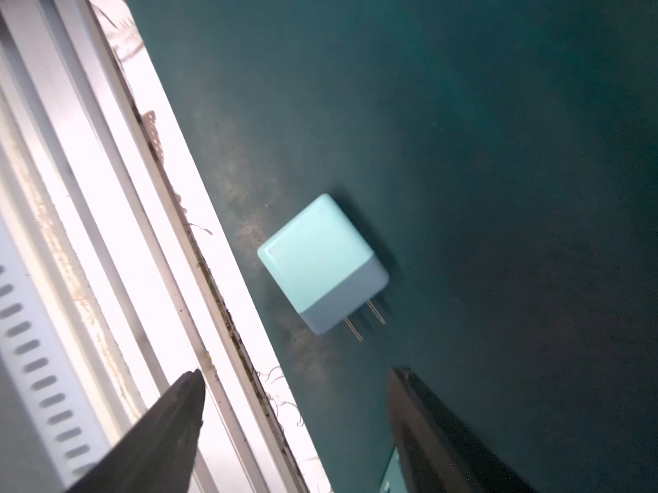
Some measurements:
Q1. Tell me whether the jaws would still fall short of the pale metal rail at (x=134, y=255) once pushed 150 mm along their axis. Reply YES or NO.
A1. NO

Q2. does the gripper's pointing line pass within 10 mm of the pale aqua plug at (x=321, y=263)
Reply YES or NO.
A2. NO

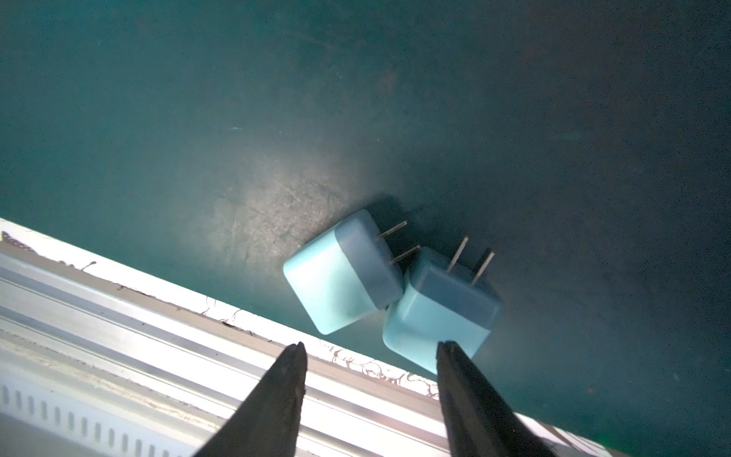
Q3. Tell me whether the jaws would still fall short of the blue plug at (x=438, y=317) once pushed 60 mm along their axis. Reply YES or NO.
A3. NO

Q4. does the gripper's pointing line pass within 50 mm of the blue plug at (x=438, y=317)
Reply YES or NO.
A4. YES

